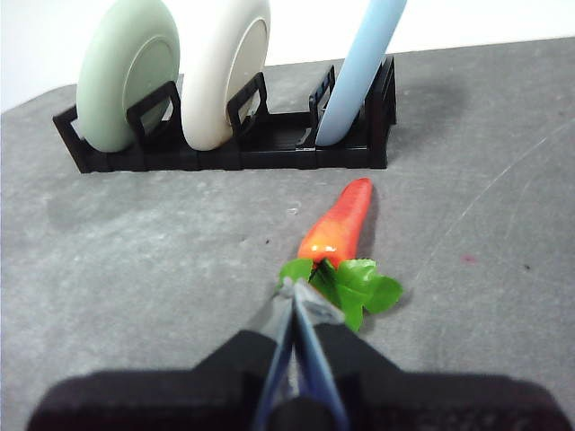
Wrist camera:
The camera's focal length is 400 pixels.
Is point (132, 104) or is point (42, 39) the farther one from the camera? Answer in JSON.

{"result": "point (42, 39)"}

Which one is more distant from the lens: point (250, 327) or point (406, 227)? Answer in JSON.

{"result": "point (406, 227)"}

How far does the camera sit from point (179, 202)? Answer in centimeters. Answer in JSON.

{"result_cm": 43.5}

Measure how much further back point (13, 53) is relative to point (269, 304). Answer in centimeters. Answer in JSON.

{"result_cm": 85.4}

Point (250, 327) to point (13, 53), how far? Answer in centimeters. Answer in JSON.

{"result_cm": 116.5}

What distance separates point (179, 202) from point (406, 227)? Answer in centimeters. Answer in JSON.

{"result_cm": 24.0}

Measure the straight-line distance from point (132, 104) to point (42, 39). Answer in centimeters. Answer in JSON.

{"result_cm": 65.0}

